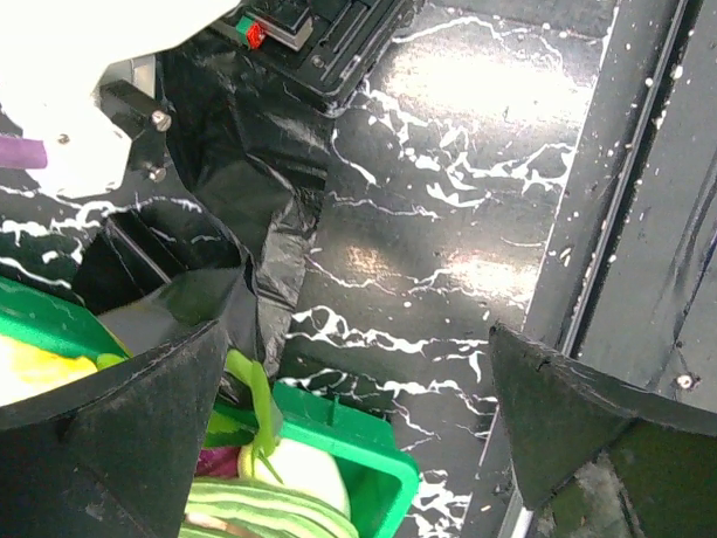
Distance of the point at (96, 33) from the lens?
Its depth is about 11.7 centimeters.
What's the distance to the point at (661, 259) from the camera position?
Around 29.4 centimeters.
How far back from the lens is the point at (252, 211)?
About 29.4 centimeters.
What is the distance between the camera and the point at (179, 92)?
It's about 27.4 centimeters away.
Estimate the distance between the camera and the point at (73, 253).
The camera is 30.5 centimeters from the point at (73, 253).
How far is the point at (664, 235) from where the picture was taken?
29.0 centimeters, roughly.
Checking: how far is the point at (218, 75) from my camera right now?
Looks like 27.1 centimeters.
